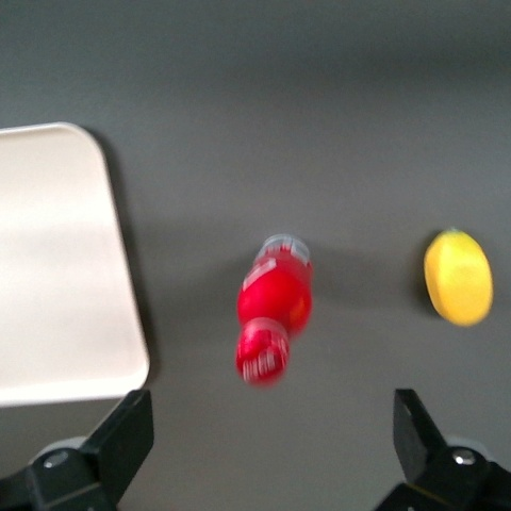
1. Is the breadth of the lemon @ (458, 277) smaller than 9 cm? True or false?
True
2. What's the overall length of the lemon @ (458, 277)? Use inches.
Probably 3.3 in.
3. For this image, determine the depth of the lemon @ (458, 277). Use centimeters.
33.4 cm from the camera.
